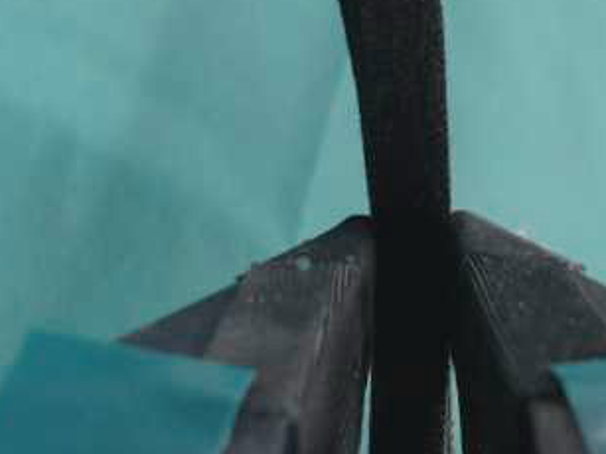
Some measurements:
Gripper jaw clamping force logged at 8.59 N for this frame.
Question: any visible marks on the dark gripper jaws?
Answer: Yes, they have pale specks and thin light streaks.

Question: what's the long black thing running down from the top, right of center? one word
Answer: Strap

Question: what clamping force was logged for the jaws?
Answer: The logged clamping force was 8.59 N.

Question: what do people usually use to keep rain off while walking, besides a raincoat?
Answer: An umbrella

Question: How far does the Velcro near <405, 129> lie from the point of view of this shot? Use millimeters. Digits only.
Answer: 144

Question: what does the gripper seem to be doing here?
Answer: It seems to be gripping a black strap over a teal surface.

